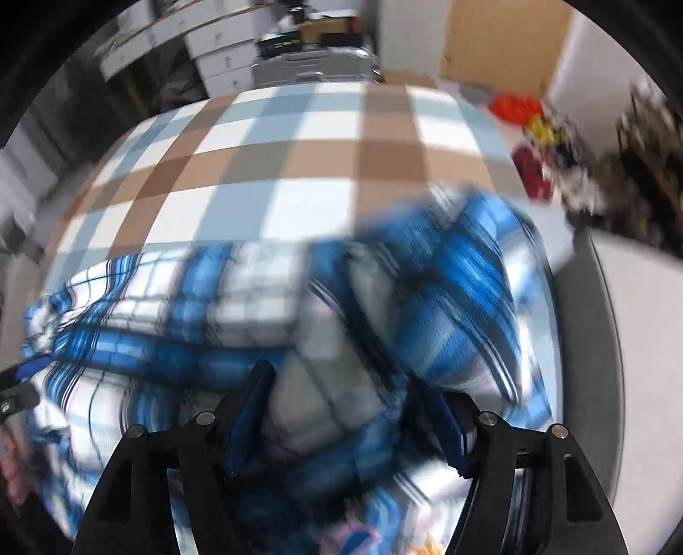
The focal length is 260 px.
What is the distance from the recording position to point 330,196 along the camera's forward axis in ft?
0.56

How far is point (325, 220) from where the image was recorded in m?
0.16

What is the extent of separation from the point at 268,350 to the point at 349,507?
0.09 m

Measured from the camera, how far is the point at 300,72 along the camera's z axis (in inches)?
27.11

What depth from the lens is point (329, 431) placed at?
0.10 metres

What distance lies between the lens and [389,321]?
0.12m

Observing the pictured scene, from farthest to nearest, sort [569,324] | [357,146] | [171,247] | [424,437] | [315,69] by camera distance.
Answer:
[315,69] → [357,146] → [171,247] → [569,324] → [424,437]

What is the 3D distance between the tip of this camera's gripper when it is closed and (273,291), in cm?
5.6

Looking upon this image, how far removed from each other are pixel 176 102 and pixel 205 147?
140.8cm

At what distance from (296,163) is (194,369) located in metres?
0.17

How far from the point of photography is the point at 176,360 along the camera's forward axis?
0.388ft

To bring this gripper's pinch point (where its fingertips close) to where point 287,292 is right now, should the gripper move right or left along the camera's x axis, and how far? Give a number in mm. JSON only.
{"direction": "left", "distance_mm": 32}

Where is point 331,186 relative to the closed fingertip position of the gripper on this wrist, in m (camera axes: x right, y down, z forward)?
(-0.013, -0.112, 0.044)

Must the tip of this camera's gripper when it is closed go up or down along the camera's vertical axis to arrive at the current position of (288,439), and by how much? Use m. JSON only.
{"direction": "down", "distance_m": 0.029}

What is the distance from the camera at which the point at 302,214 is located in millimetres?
163

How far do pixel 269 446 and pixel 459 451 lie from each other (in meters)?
0.08

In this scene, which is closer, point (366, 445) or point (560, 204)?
point (366, 445)

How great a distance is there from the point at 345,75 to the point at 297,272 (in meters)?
0.96

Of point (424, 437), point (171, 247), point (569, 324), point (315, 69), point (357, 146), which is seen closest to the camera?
point (424, 437)

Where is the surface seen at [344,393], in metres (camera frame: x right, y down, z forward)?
(-0.002, 0.044, 0.112)

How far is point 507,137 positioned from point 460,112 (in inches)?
38.13

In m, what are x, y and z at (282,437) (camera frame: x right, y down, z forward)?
(-0.030, 0.065, 0.104)

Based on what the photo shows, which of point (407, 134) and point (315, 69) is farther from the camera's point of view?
point (315, 69)

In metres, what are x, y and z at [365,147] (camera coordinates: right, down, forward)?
(0.014, -0.123, 0.195)

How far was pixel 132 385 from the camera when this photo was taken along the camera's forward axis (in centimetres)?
11.0

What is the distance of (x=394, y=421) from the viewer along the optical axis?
0.10m

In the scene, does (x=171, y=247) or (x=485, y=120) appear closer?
(x=171, y=247)
